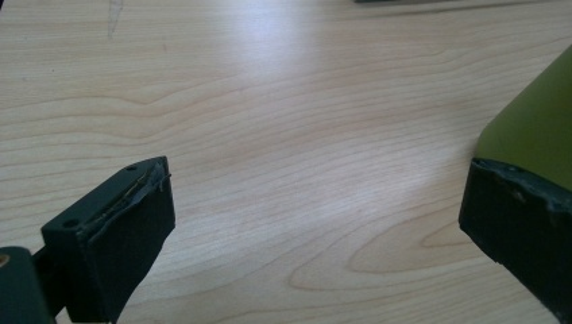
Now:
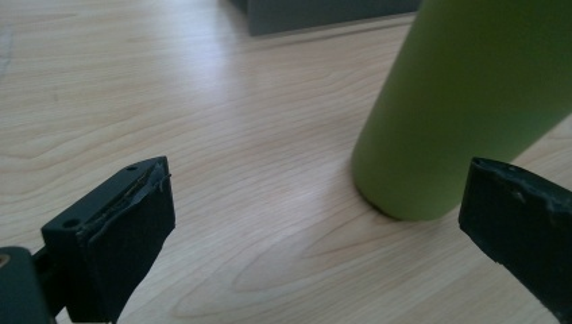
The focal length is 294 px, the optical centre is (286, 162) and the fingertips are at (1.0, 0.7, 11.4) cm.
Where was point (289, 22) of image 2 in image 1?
out of view
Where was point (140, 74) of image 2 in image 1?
[244, 32]
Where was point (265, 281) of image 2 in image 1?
[383, 264]
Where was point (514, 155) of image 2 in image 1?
out of view
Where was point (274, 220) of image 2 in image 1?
[391, 201]
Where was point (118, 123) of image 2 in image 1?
[225, 79]
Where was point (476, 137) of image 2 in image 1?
out of view
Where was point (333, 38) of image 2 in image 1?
[446, 12]
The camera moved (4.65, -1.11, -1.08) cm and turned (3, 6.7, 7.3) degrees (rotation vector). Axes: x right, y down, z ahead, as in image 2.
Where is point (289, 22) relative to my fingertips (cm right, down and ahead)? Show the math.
Match in image 1: out of view, so can't triangulate
Depth ≈ 27.9 cm
Right of the camera = (x - centre x) * depth / focal length = (289 - 286) * 27.9 / 294 = 0.3 cm
Down from the camera = (y - centre y) * depth / focal length = (22 - 162) * 27.9 / 294 = -13.3 cm
Offset = (right, down, depth) - fingertips = (0.3, -13.3, 27.9) - (1.0, 0.7, 11.4) = (-0.7, -14.0, 16.5) cm
Is that point where the fingertips would close? no
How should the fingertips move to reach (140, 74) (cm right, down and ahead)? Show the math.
Match in image 1: (244, 32)
Lens distortion: small
Corrected for the turn = (244, 32) rotated by (-3, -6.7, -7.3) degrees = (194, 55)
Shift in x = 194 - 140 = 54 px
Pixels from centre = 194 - 286 = -92 px
Depth = (focal length * move right - pixels from centre * move ahead) / shift = (294 * 4.65 - (-92) * (-1.08)) / 54 = (1367.1 - 99.36) / 54 = 1267.74 / 54 = 23.5 cm
Right of the camera = (x - centre x) * depth / focal length = (140 - 286) * 23.5 / 294 = -11.7 cm
Down from the camera = (y - centre y) * depth / focal length = (74 - 162) * 23.5 / 294 = -7.0 cm
Offset = (right, down, depth) - fingertips = (-11.7, -7.0, 23.5) - (1.0, 0.7, 11.4) = (-12.7, -7.7, 12.1) cm
Is that point where the fingertips would close? no
